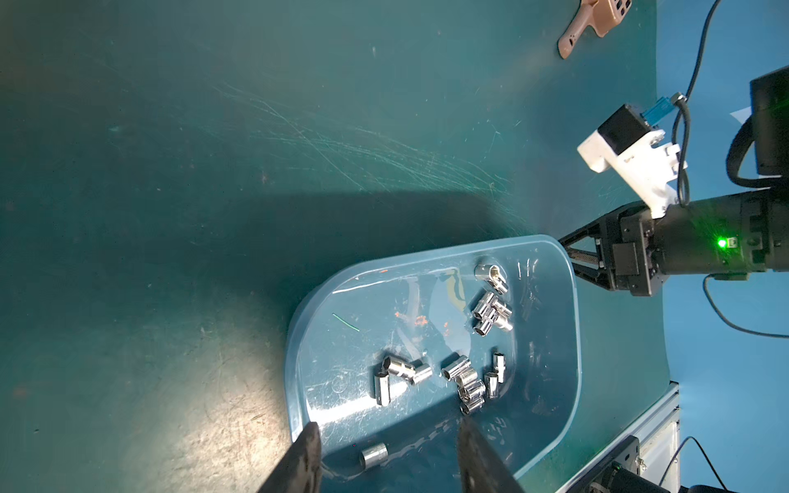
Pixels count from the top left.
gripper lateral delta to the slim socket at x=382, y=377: 7 mm left
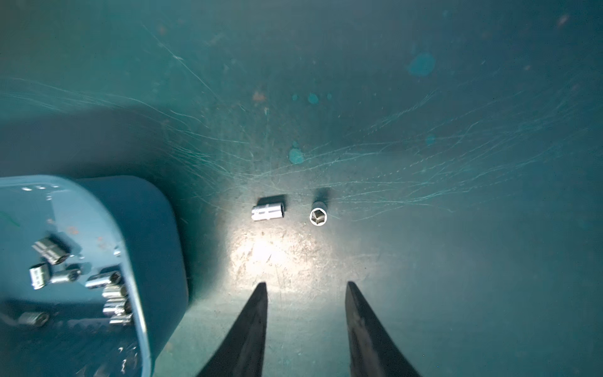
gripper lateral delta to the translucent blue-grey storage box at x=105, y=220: 123 mm left
